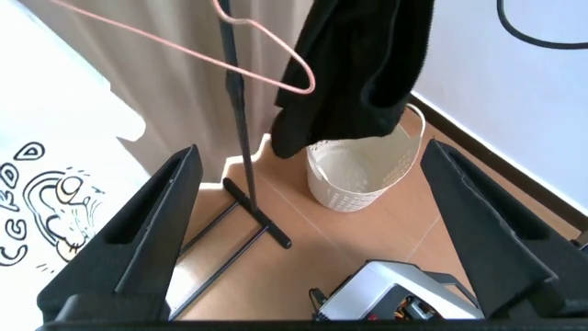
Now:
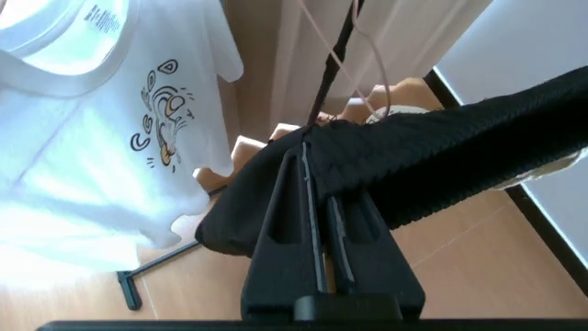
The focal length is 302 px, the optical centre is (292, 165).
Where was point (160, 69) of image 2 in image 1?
[18, 158]
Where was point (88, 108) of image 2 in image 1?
out of view
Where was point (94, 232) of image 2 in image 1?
out of view
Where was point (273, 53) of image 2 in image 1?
[182, 96]
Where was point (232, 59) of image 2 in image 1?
[124, 117]
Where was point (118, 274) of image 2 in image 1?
out of view
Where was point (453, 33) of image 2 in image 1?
hidden
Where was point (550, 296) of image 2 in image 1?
hidden
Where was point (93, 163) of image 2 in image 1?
out of view
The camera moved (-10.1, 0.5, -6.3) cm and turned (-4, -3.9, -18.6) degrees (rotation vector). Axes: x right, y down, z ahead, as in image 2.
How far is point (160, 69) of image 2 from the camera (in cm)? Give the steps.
Same point in image 1: (18, 158)
Lens distortion: small
With the camera's turn undone = (18, 158) rotated by (4, 3.9, 18.6) degrees = (68, 58)
Parallax in x = 68 − 160 = -92 px
Pixels from centre = 68 − 292 = -224 px
Depth = (focal length × move right − pixels from centre × move ahead) ÷ parallax = (302 × (-10.1) − (-224) × (-6.3)) ÷ (-92) = (-3050.2 − 1411.2) ÷ (-92) = -4461.4 ÷ (-92) = 48.5 cm
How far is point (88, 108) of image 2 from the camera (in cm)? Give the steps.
Same point in image 1: out of view, so can't triangulate
Estimated depth ≈ 33.9 cm
